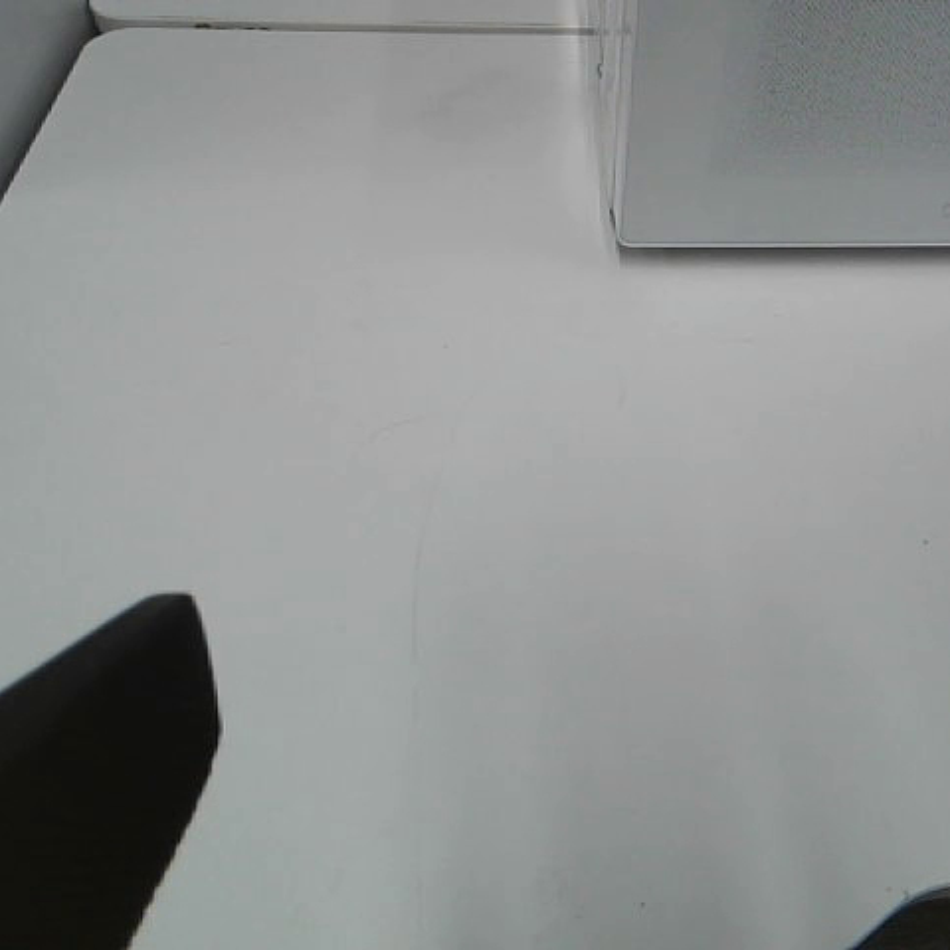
* **gripper line-up move for the microwave located at <917, 119>:** 16 centimetres right / 5 centimetres up
* **remaining stroke from the jaw tips to the microwave located at <917, 119>:** 39 centimetres
